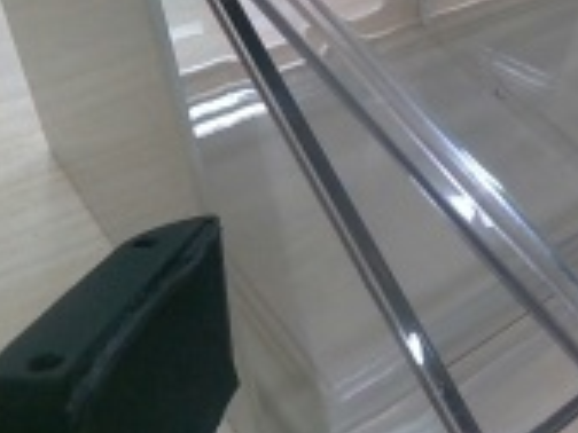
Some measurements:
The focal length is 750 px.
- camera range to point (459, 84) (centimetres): 25.4
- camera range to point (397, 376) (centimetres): 17.9
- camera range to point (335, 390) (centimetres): 17.7
